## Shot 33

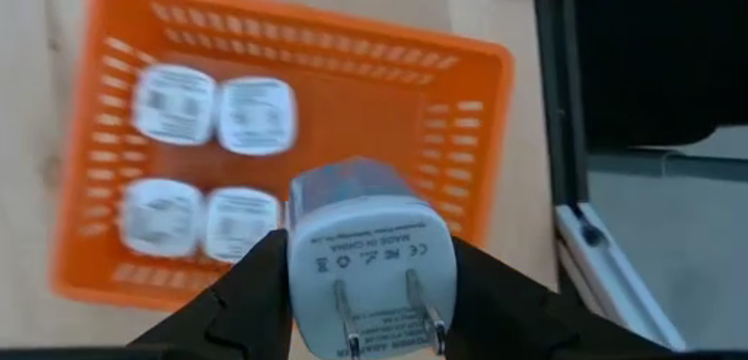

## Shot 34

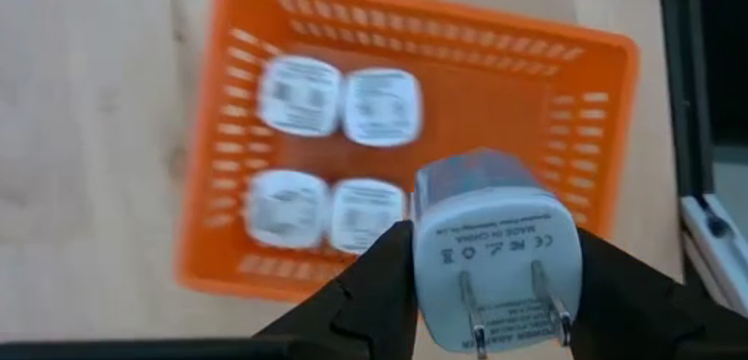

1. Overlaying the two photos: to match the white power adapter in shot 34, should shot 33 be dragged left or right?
right
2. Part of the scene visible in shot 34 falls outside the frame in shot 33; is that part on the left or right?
left
